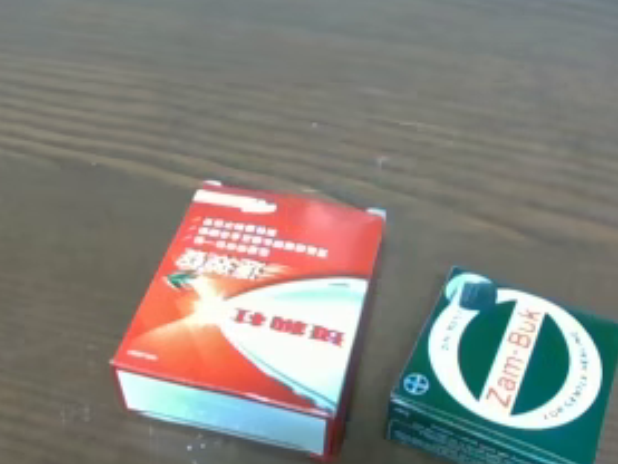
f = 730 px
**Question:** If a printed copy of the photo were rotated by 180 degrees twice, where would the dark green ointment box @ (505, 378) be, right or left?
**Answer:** right

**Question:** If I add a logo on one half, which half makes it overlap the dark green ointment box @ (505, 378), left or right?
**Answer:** right

